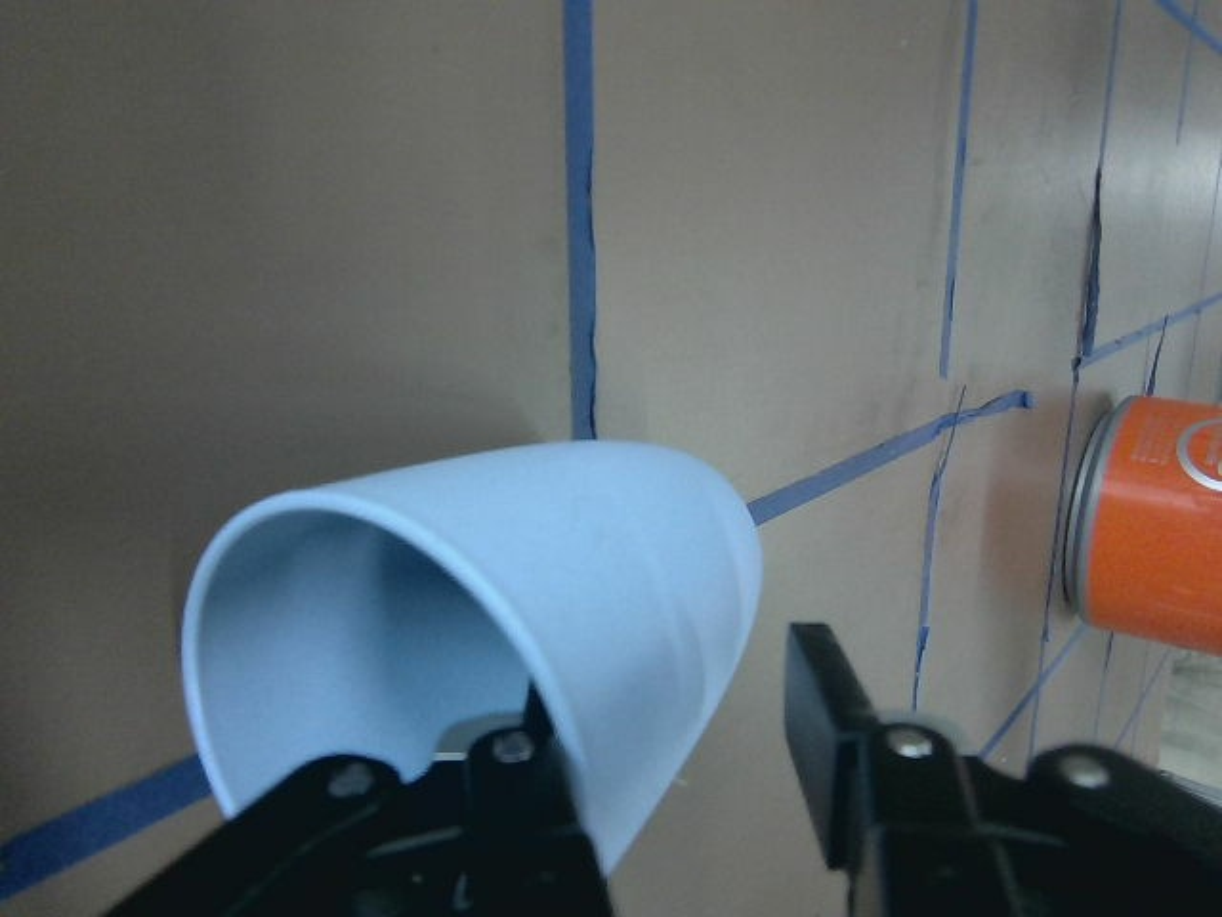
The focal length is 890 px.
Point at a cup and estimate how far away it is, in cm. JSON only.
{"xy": [375, 612], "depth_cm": 18.3}
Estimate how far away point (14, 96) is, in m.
0.128
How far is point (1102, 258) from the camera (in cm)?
59.0
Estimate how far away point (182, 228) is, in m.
0.149
